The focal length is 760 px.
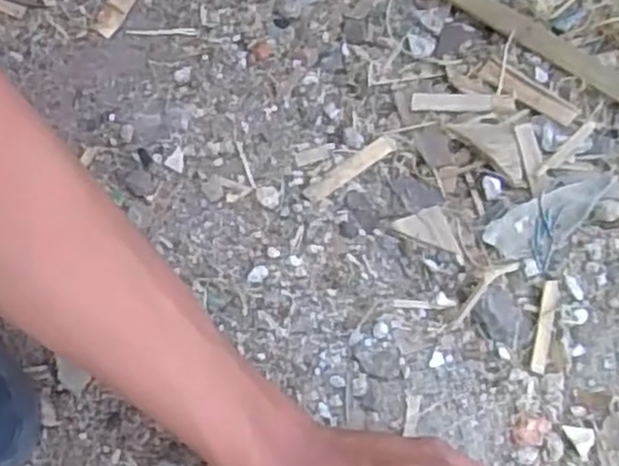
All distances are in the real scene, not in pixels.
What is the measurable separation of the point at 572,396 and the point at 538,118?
191mm

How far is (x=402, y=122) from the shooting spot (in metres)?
0.552

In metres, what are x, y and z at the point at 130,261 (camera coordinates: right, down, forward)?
(-0.078, 0.012, 0.333)

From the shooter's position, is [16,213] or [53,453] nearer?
[16,213]

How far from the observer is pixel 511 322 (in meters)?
0.490

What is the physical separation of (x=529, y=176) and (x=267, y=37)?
0.715ft

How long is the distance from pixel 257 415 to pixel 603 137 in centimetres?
32.6

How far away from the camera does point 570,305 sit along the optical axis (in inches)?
19.73

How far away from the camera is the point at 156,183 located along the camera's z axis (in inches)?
20.49

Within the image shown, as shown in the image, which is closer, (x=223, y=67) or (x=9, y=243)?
(x=9, y=243)

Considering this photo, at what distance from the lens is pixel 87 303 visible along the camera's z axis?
0.328 meters

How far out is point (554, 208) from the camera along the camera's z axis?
52.1cm

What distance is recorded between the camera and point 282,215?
523 millimetres

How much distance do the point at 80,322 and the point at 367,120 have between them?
290mm

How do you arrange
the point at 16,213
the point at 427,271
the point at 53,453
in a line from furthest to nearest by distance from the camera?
the point at 427,271
the point at 53,453
the point at 16,213

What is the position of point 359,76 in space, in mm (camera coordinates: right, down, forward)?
(37, -116, 568)

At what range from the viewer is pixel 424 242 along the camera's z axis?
1.709ft

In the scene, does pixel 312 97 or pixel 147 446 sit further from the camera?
pixel 312 97

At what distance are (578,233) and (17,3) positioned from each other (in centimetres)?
43.9

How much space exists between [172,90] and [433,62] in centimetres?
19.4

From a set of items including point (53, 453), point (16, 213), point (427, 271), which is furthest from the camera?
point (427, 271)

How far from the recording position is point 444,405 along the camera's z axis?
47.5 cm

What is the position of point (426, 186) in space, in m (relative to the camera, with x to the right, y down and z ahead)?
(0.082, -0.033, 0.539)
